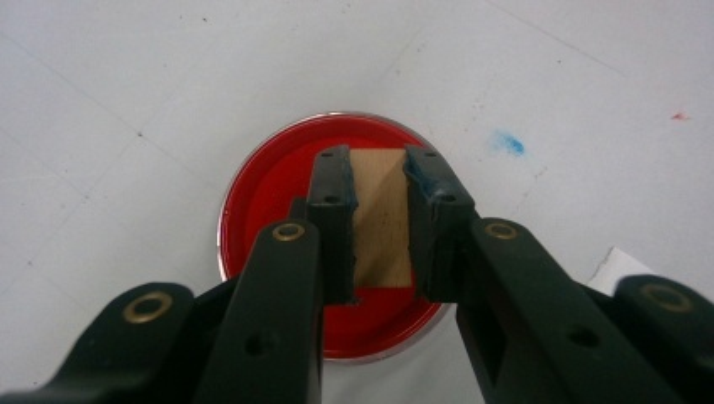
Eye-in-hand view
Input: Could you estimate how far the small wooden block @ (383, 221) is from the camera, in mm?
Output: 103 millimeters.
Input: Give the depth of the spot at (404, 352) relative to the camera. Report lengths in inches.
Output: 4.7 inches.
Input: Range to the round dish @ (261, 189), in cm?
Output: 11.9 centimeters.
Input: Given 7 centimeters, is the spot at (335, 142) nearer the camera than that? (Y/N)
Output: N.
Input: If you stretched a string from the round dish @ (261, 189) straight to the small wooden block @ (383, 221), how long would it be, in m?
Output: 0.043 meters.
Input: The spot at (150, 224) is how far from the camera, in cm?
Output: 13.3 centimeters.
